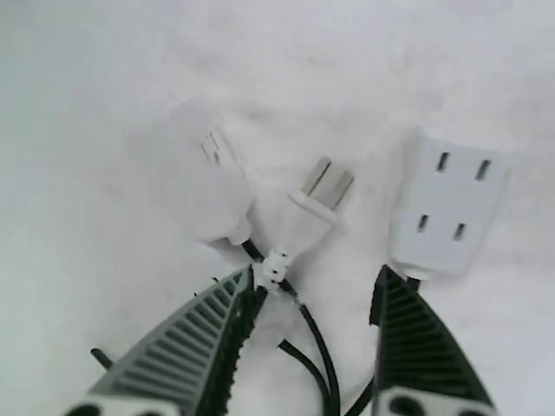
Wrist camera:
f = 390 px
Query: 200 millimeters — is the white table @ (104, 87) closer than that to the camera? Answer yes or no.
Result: Yes
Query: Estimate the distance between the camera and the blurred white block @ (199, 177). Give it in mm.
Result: 156
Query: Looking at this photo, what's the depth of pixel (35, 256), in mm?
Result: 190
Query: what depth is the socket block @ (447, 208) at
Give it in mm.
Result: 131
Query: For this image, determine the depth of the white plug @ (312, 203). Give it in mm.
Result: 151
